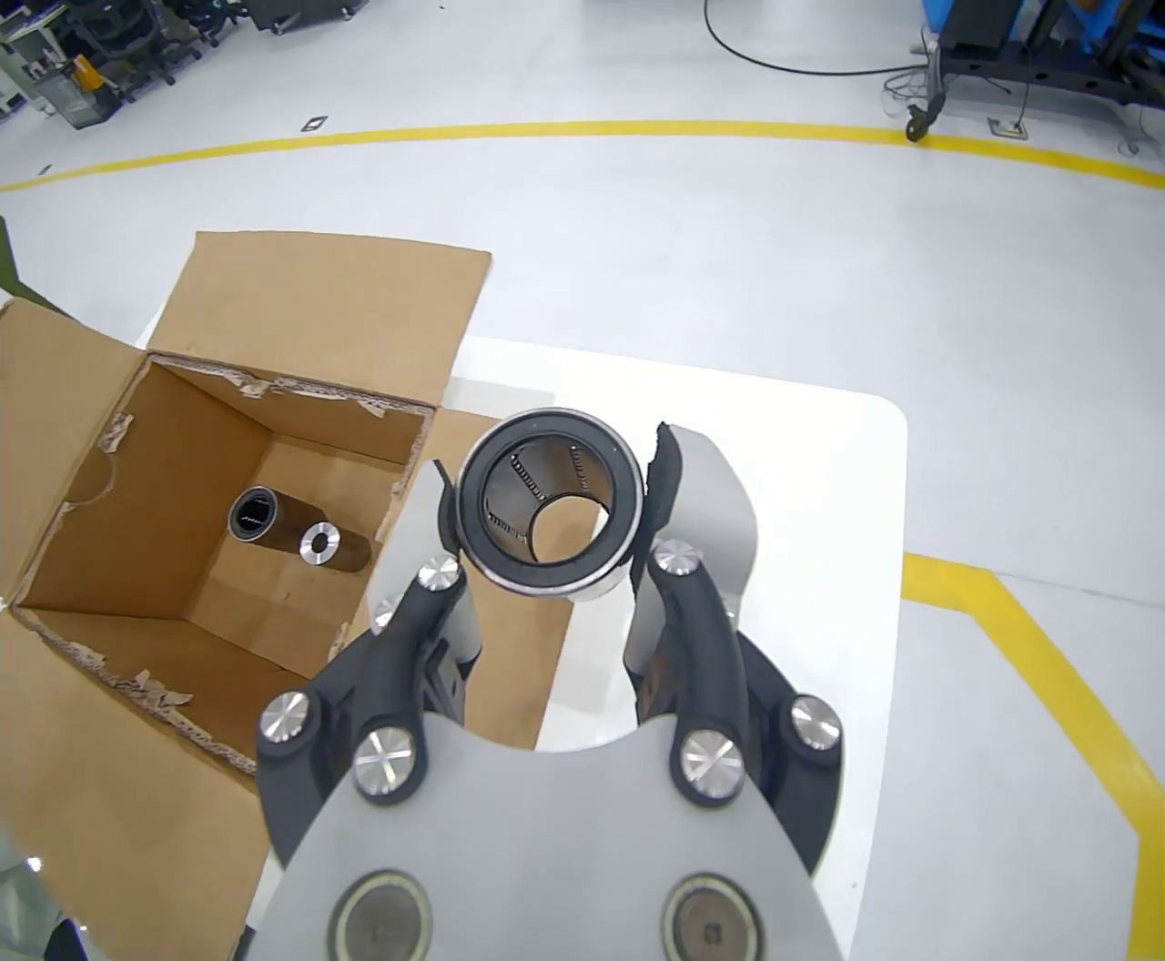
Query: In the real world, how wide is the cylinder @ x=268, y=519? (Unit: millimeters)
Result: The width across the cylinder @ x=268, y=519 works out to 64 mm.
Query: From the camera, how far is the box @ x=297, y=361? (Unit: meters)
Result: Relative to the camera, the box @ x=297, y=361 sits at a depth of 0.31 m.
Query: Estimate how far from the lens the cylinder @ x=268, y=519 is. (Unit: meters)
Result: The range from the camera to the cylinder @ x=268, y=519 is 0.37 m.
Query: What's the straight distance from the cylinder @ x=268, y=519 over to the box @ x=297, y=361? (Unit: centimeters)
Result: The vector from the cylinder @ x=268, y=519 to the box @ x=297, y=361 has a length of 15 cm.
